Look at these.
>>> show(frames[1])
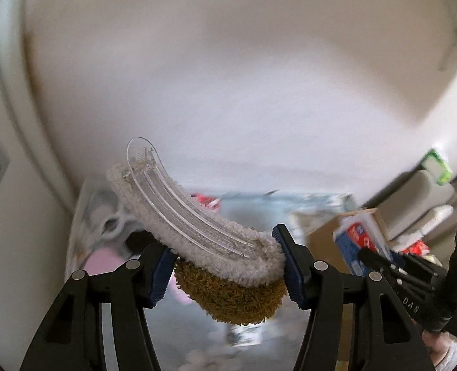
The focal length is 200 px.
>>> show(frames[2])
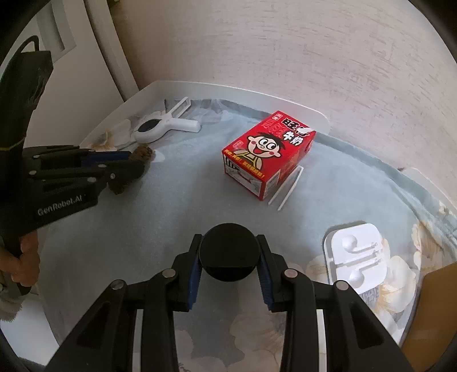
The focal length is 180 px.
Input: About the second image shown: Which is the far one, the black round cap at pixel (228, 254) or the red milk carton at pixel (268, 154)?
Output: the red milk carton
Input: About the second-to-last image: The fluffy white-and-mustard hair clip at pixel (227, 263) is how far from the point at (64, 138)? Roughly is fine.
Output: 13 in
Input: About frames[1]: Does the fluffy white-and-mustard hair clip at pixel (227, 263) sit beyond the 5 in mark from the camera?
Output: nope
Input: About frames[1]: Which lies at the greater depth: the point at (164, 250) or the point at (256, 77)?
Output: the point at (256, 77)
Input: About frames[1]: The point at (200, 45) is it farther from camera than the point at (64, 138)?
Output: nope
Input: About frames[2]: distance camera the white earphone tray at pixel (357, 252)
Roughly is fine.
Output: 4 in
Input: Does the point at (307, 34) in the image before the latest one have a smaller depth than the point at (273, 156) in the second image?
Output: nope
